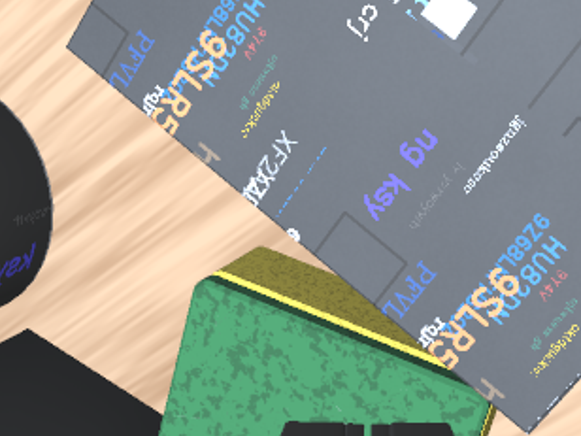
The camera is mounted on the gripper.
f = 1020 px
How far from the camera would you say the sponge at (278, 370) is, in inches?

8.8 inches

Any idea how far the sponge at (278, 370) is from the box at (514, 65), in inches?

3.4 inches

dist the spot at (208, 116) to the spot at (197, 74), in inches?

0.3 inches

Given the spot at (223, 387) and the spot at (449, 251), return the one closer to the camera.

the spot at (449, 251)

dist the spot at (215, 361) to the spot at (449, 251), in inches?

2.6 inches

